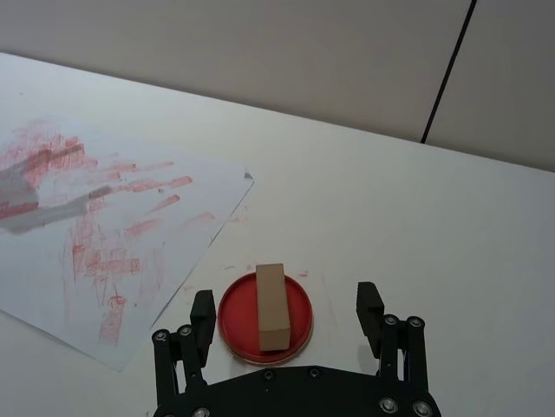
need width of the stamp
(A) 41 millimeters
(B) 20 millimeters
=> (B) 20 millimeters
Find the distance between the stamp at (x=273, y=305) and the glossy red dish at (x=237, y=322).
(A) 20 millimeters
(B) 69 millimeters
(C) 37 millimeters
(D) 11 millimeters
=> (C) 37 millimeters
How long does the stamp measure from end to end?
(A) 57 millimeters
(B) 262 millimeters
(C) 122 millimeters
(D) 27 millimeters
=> (A) 57 millimeters
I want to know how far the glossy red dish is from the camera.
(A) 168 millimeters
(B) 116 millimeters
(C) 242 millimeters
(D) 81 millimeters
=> (C) 242 millimeters
